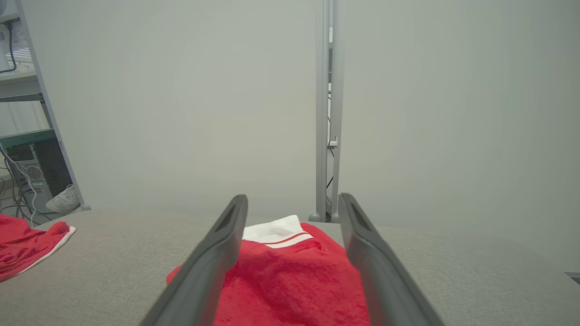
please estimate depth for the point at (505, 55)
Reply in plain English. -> Somewhere near 508 mm.
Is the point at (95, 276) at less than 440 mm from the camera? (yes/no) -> yes
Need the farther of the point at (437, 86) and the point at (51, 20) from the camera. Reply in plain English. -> The point at (51, 20) is further.
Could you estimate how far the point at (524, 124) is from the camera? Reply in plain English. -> Roughly 538 mm.
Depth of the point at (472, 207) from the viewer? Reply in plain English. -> Approximately 624 mm.
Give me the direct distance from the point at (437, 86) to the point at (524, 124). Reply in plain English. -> Estimated: 237 mm.
